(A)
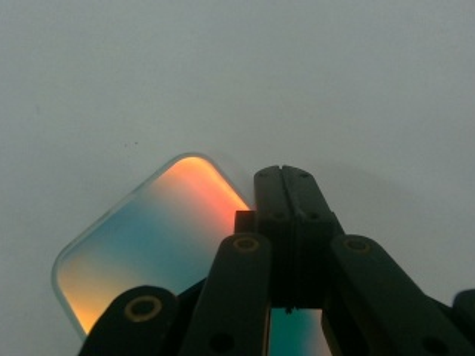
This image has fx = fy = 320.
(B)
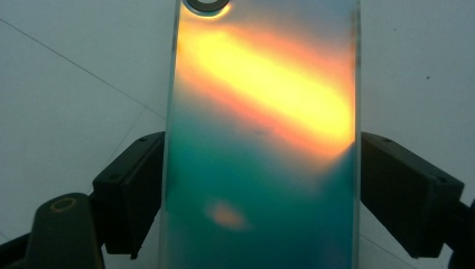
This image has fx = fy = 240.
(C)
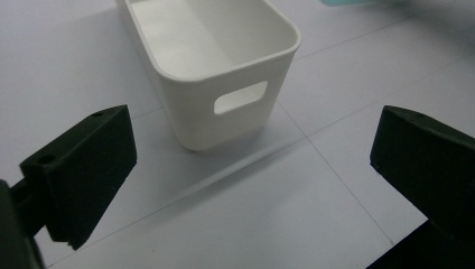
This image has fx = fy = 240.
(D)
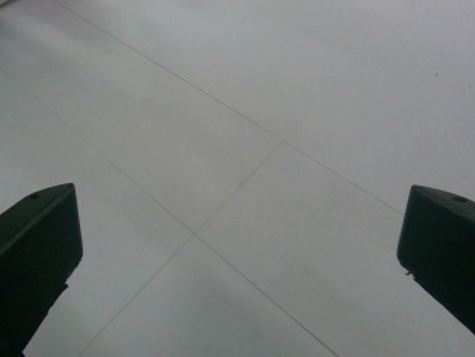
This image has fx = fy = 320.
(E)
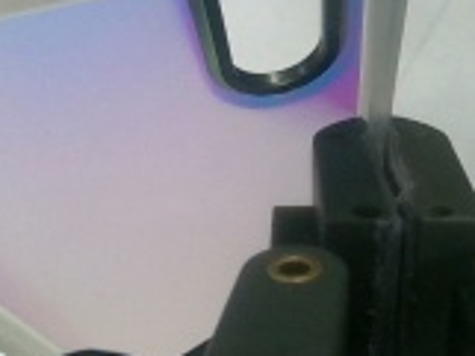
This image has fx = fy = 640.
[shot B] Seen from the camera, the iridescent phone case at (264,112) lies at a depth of 8.4cm.
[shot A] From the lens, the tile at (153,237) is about 12.5cm away.
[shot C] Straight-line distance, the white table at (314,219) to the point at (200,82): 13.5cm.
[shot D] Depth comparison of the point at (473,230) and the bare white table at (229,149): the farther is the bare white table at (229,149).
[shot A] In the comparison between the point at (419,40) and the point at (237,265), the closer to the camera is the point at (237,265).
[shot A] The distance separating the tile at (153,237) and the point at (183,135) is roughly 4.3cm.
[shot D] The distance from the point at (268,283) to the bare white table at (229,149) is 9.5cm.
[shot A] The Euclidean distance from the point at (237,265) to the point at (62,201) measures 9.9cm.
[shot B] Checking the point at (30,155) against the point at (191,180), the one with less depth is the point at (191,180).
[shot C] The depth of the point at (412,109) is 25.7cm.
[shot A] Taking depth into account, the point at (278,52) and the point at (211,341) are 12.4cm apart.
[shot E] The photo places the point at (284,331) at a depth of 6.9cm.
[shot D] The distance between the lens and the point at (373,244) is 19.7cm.
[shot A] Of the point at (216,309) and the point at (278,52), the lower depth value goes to the point at (216,309).
